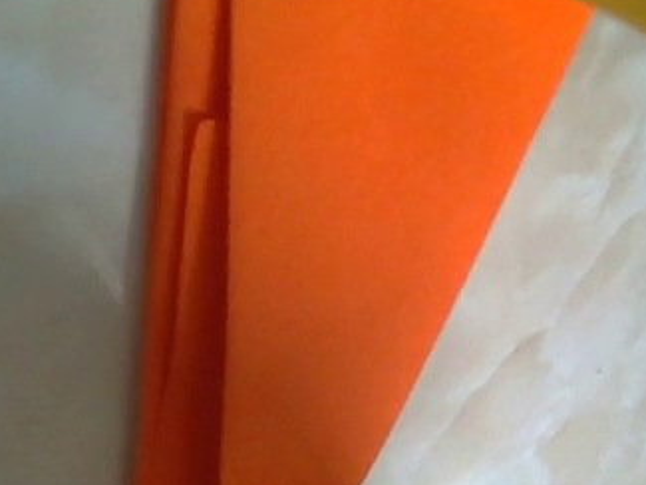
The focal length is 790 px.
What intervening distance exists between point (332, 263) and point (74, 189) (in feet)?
0.082

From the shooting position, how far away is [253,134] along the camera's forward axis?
0.204 feet

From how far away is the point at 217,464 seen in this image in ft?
0.232

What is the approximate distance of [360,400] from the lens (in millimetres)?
80

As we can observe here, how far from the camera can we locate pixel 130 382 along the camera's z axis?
0.063 meters

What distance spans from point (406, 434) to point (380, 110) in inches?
1.60

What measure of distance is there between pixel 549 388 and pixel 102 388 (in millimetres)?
72

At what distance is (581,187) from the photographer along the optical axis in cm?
10.0

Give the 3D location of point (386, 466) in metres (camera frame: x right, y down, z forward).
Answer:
(0.008, 0.027, 0.091)

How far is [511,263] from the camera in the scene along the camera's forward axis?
9.5 cm

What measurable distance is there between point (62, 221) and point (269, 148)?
0.056ft

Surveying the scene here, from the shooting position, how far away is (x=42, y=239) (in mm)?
55

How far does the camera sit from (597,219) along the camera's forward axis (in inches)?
4.17

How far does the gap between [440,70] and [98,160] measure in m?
0.033

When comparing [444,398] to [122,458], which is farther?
[444,398]

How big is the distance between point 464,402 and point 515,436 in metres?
0.017

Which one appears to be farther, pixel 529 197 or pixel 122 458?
pixel 529 197

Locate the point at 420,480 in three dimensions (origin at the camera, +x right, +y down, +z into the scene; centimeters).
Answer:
(1.2, 3.0, 9.6)

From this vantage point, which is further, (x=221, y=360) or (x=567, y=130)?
(x=567, y=130)

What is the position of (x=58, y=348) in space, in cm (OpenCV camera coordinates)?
(-1.9, 0.8, 5.8)

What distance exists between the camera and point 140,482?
2.60 inches
